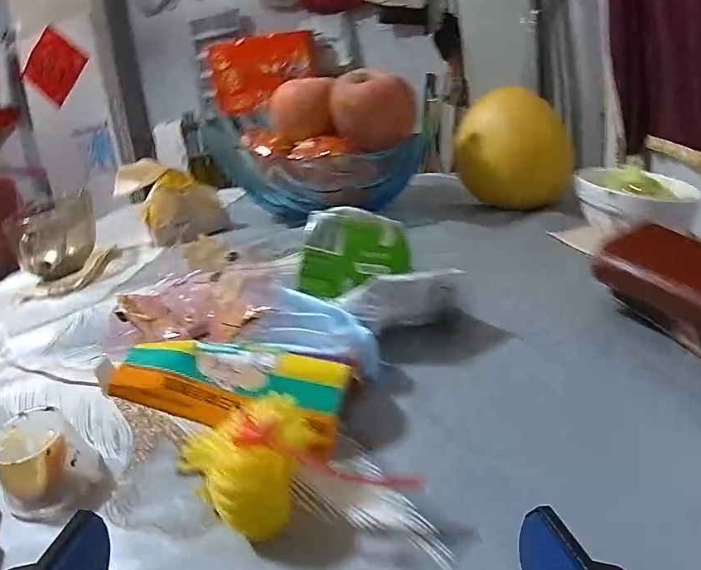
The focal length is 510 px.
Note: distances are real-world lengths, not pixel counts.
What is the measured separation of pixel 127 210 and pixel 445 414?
656mm

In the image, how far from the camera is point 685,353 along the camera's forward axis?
0.251 meters

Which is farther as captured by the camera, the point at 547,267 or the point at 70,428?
the point at 547,267

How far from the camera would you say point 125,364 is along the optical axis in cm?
21.3

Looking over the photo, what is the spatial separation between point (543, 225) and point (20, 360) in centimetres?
46.6

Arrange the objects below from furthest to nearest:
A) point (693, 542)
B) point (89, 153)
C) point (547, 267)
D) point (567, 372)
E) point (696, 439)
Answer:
point (89, 153), point (547, 267), point (567, 372), point (696, 439), point (693, 542)

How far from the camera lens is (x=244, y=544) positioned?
0.168 meters

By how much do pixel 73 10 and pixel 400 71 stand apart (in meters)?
1.603

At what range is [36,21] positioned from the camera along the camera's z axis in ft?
6.485

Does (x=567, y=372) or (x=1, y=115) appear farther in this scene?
(x=1, y=115)

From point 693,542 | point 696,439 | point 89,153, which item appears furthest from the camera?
point 89,153

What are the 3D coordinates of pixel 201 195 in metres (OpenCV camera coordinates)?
(-0.160, -0.102, 0.537)

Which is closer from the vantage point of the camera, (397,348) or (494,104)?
(397,348)

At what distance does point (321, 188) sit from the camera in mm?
497

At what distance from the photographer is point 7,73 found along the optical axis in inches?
86.04

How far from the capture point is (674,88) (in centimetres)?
74.4

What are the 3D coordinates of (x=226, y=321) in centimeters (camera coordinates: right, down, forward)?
(-6.3, 1.8, 25.5)

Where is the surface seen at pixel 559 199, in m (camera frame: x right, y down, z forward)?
(0.234, -0.103, 0.538)

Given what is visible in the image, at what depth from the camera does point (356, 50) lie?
223.4 centimetres

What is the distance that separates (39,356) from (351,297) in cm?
24.3

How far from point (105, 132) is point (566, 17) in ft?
7.176

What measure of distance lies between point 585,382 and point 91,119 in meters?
2.551

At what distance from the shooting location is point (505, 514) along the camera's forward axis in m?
0.170
